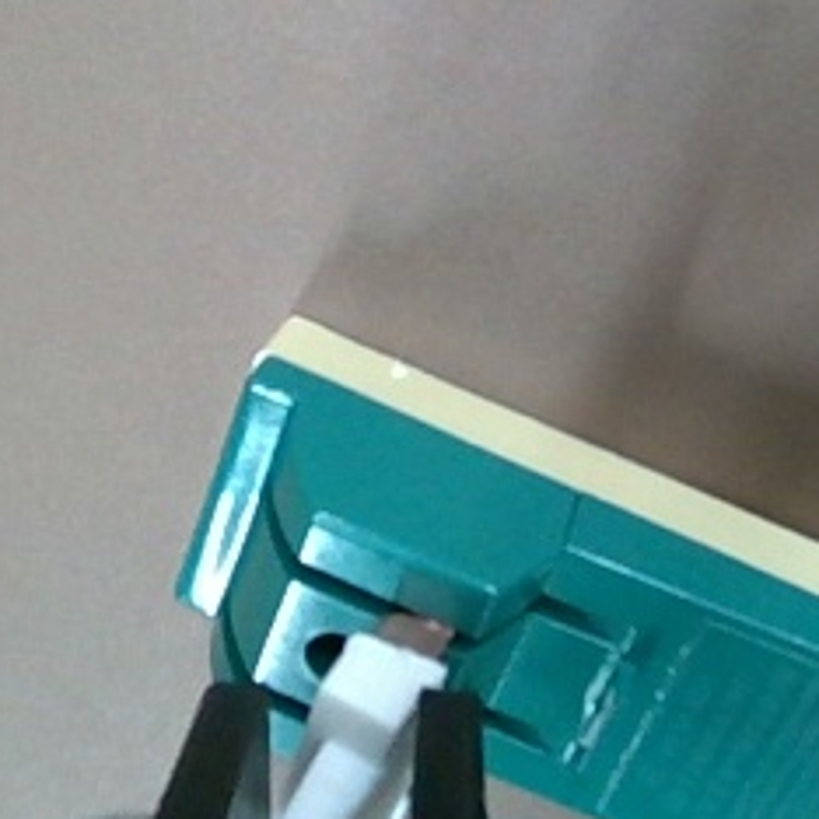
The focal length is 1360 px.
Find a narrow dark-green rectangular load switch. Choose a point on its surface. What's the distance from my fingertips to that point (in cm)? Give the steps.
Where the fingertips would meet: pixel (346, 775), depth: about 16.4 cm
Narrow dark-green rectangular load switch: pixel (687, 670), depth: about 19.0 cm
Forward = object depth - fingertip depth = 19.0 - 16.4 = 2.6 cm
Right of the fingertips: about 4.6 cm
Down from the fingertips: about -0.5 cm
Straight-line distance = sqrt(forward^2 + right^2 + down^2) = sqrt(2.6^2 + 4.6^2 + (-0.5)^2) = 5.3 cm
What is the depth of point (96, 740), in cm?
25.6
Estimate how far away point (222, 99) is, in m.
0.210
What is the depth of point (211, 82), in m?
0.209
